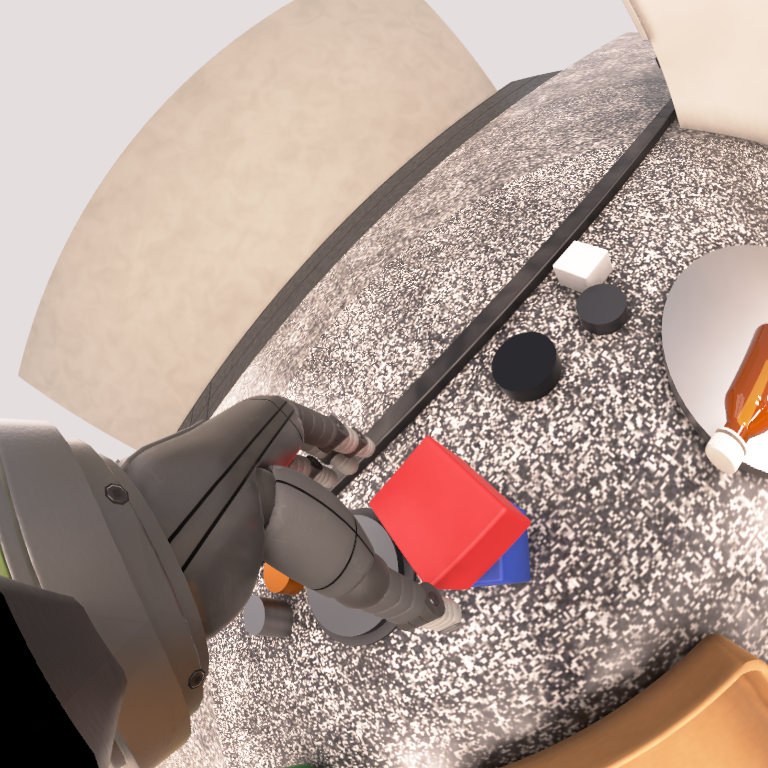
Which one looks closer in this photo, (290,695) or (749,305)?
(749,305)

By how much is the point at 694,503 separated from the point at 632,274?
197 mm

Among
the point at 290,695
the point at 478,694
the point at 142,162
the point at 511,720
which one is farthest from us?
the point at 142,162

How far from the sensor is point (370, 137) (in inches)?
151.44

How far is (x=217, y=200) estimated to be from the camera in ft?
11.70

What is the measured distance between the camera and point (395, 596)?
0.08 m

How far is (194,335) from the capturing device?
434.7cm

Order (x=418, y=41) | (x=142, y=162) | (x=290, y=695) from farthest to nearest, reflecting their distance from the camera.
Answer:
1. (x=418, y=41)
2. (x=142, y=162)
3. (x=290, y=695)

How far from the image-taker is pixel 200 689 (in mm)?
30

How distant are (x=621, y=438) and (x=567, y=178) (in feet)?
1.20

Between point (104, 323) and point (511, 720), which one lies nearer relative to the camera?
point (511, 720)

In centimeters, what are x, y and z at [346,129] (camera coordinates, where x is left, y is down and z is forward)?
(52.4, -355.9, 367.4)

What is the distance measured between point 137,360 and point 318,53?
5231 mm

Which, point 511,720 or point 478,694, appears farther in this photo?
point 478,694

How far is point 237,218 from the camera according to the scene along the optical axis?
3.80 m

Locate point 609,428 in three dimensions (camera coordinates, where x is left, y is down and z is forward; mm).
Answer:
(-153, 30, 188)

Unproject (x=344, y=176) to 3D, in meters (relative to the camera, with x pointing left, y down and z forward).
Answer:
(0.559, -2.934, 4.044)

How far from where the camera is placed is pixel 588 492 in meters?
0.18

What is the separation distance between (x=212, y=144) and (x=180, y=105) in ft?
2.65

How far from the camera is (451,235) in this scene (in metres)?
0.45

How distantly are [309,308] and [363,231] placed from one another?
3278 mm

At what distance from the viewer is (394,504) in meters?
0.16

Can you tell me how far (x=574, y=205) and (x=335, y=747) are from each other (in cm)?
61.0
